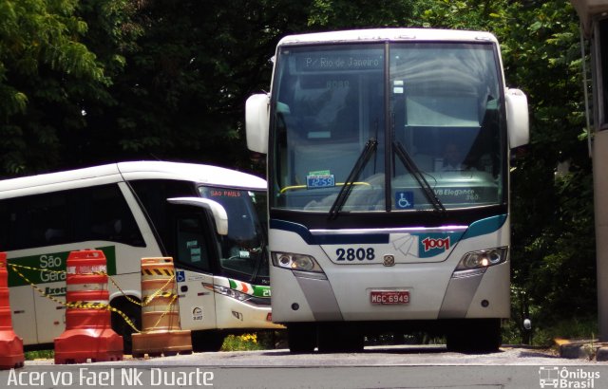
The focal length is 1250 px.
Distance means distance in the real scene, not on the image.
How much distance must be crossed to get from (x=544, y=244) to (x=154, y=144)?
894 centimetres

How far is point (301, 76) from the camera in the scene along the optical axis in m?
13.3

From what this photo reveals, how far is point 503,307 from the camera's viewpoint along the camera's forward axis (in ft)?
42.3

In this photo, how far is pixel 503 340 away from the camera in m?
33.1

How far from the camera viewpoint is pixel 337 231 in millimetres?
12875

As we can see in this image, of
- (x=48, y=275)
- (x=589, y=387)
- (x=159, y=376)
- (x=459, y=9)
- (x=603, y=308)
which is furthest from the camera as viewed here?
(x=459, y=9)

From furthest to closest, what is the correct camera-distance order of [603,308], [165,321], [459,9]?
[459,9] > [165,321] > [603,308]

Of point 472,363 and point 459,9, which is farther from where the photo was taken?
point 459,9

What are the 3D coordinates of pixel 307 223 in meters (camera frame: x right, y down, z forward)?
(0.03, 0.30, 12.93)

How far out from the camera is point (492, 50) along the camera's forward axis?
44.0 ft

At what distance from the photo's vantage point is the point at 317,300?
42.1ft

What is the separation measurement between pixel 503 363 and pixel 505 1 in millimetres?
12809

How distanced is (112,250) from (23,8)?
14.8 feet

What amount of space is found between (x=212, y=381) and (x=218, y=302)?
32.1ft

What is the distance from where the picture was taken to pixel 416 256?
12.8 metres

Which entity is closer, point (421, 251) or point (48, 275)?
point (421, 251)

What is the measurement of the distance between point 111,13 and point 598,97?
1385 cm

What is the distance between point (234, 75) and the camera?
29.3 metres

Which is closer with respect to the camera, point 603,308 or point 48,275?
point 603,308

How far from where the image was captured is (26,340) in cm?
2081

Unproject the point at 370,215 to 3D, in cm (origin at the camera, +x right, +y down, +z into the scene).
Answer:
(69, 22, 1291)

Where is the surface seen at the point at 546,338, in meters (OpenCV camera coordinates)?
(3.56, 2.11, 18.33)

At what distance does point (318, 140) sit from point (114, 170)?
8.08 m
